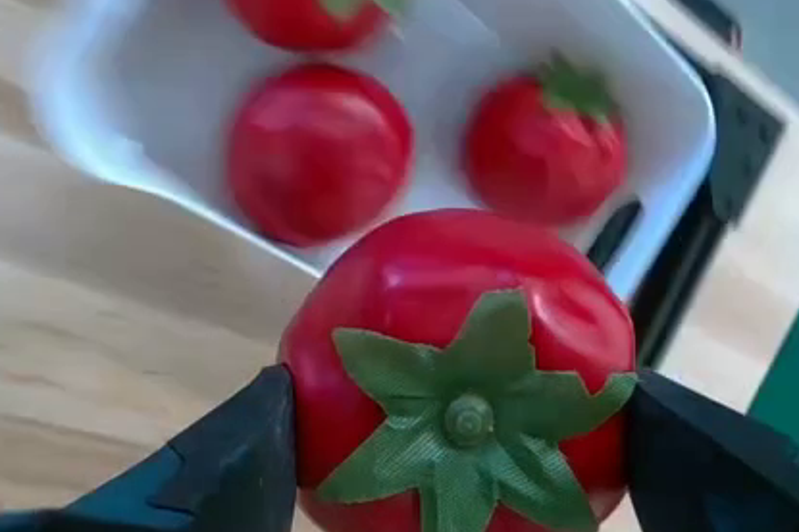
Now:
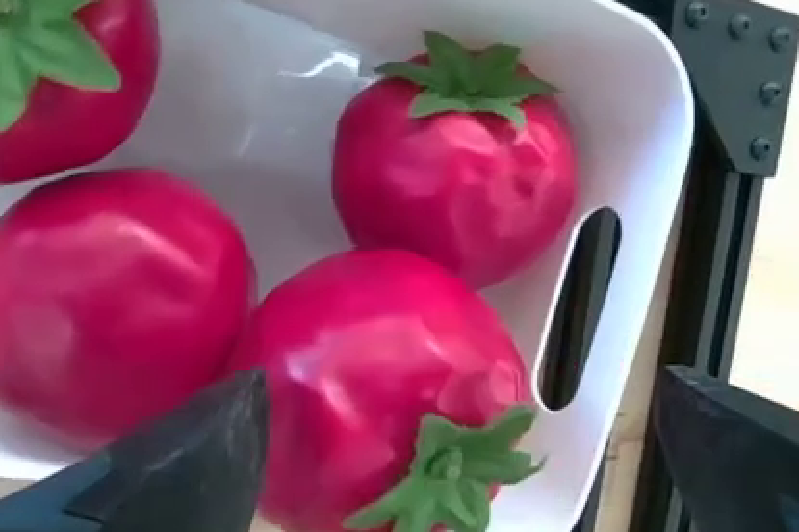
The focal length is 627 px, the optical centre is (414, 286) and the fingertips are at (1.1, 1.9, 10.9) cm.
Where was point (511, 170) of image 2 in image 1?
[592, 158]
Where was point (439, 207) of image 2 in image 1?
[543, 166]
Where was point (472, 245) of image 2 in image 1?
[554, 196]
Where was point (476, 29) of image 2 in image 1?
[583, 52]
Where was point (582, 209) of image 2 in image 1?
[620, 195]
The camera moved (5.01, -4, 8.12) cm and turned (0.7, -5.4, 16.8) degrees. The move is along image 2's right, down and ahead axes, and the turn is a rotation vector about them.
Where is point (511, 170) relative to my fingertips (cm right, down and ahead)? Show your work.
Match in image 1: (592, 158)
Lens distortion: small
With the camera's turn undone = (592, 158) rotated by (-0.7, 5.4, -16.8) degrees = (611, 106)
Disparity in x = 611 − 511 = 100 px
Pixels from centre = 611 − 414 = 197 px
Depth = (focal length × move right − pixels from centre × move ahead) ÷ disparity = (627 × 5.01 − 197 × 8.12) ÷ 100 = (3141.27 − 1599.64) ÷ 100 = 1541.63 ÷ 100 = 15.4 cm
Right of the camera = (x − centre x) × depth ÷ focal length = (511 − 414) × 15.4 ÷ 627 = 2.4 cm
Down from the camera = (y − centre y) × depth ÷ focal length = (170 − 286) × 15.4 ÷ 627 = -2.8 cm
Offset = (right, down, depth) − fingertips = (2.4, -2.8, 15.4) − (1.1, 1.9, 10.9) = (1.3, -4.7, 4.5) cm
Would closing now pinch that exact spot? no
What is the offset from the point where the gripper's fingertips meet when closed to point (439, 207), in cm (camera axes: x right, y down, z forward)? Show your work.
Match in image 1: (543, 166)
Lens distortion: small
With the camera's turn undone = (543, 166) rotated by (-0.7, 5.4, -16.8) degrees = (564, 130)
Disparity in x = 564 − 439 = 125 px
Pixels from centre = 564 − 414 = 150 px
Depth = (focal length × move right − pixels from centre × move ahead) ÷ disparity = (627 × 5.01 − 150 × 8.12) ÷ 125 = (3141.27 − 1218) ÷ 125 = 1923.27 ÷ 125 = 15.4 cm
Right of the camera = (x − centre x) × depth ÷ focal length = (439 − 414) × 15.4 ÷ 627 = 0.6 cm
Down from the camera = (y − centre y) × depth ÷ focal length = (207 − 286) × 15.4 ÷ 627 = -1.9 cm
Offset = (right, down, depth) − fingertips = (0.6, -1.9, 15.4) − (1.1, 1.9, 10.9) = (-0.5, -3.8, 4.5) cm
Would closing now pinch that exact spot? no
